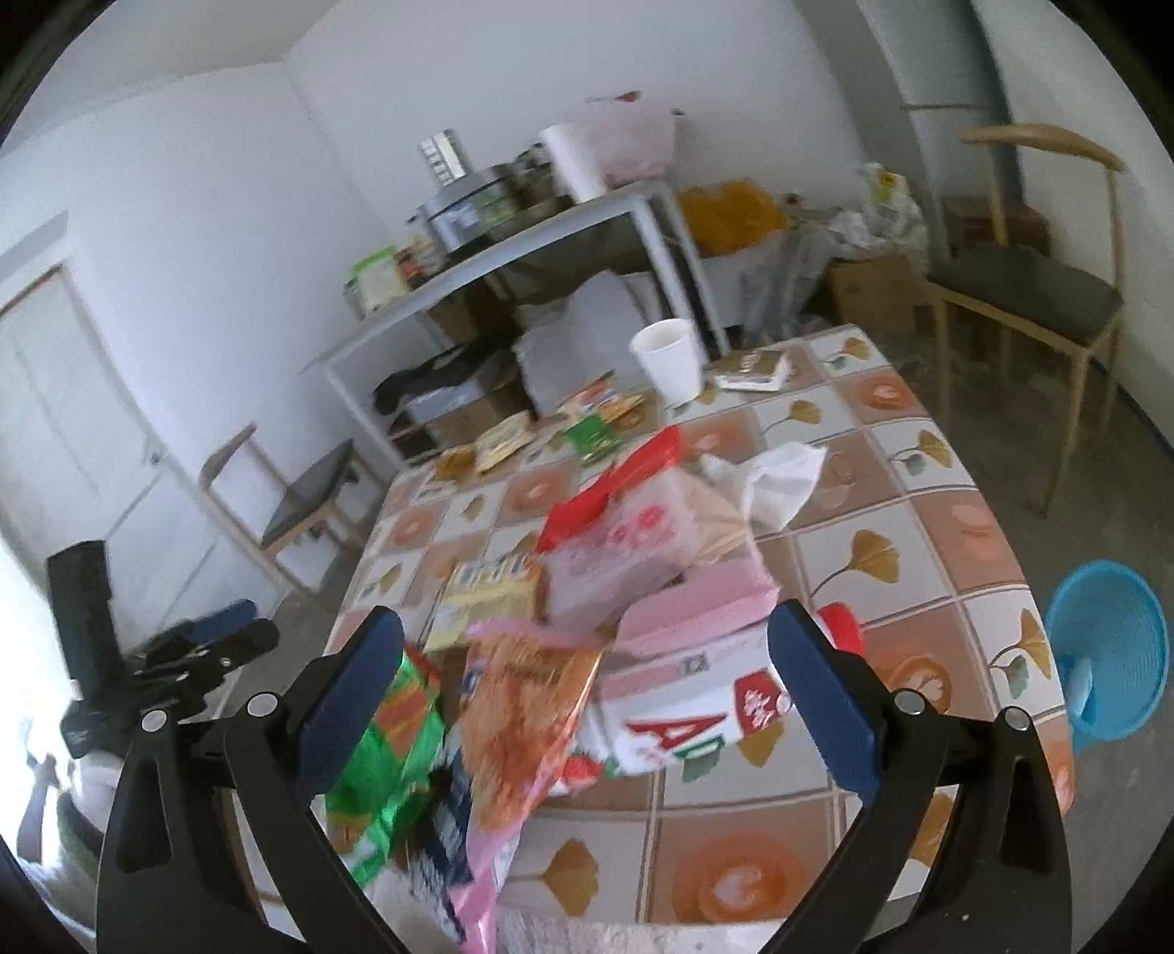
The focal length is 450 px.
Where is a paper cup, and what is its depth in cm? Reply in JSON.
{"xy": [668, 360], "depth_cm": 48.5}
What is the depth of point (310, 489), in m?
1.267
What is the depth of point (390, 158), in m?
1.873
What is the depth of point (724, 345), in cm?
146.9
